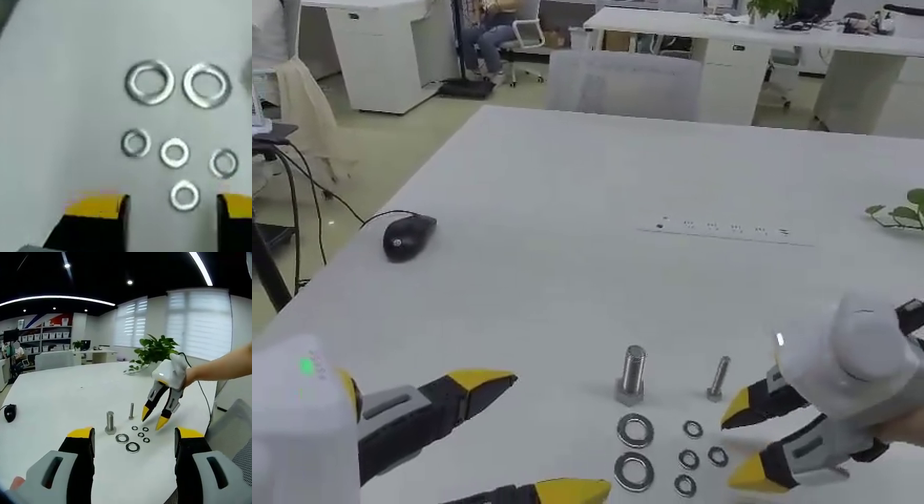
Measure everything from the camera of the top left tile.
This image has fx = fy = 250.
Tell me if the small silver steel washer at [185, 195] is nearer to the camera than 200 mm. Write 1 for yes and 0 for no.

1

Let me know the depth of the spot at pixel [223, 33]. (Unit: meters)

0.181 m

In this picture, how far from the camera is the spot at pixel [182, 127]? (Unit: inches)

6.3 in

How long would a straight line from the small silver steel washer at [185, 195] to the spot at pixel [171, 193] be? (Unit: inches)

0.3 in

